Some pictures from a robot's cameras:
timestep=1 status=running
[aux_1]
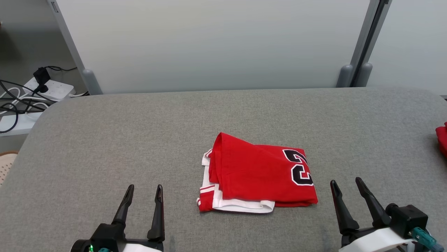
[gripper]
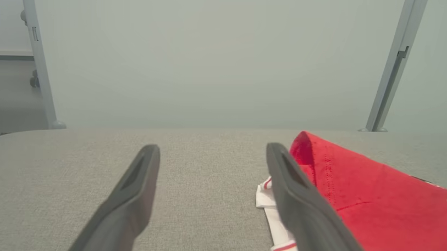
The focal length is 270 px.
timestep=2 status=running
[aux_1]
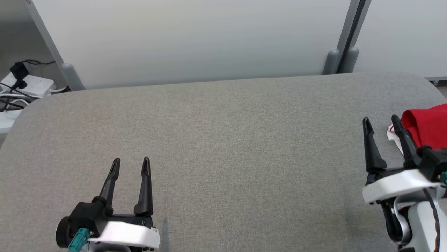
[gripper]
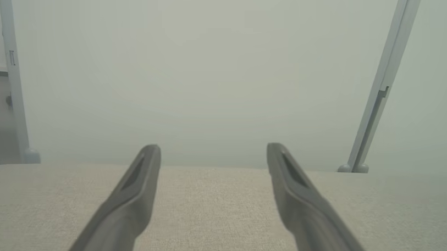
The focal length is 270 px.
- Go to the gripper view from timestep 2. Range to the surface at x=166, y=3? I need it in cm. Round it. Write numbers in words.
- Sixty-three centimetres.
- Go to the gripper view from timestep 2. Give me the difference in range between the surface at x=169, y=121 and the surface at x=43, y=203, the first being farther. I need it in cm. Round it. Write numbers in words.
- Thirty-nine centimetres.
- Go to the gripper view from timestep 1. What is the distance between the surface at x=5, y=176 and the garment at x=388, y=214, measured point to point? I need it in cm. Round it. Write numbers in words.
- Forty-four centimetres.
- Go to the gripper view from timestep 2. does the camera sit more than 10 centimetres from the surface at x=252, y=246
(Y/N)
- Y.
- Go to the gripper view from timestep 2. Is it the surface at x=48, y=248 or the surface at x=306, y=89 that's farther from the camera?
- The surface at x=306, y=89.
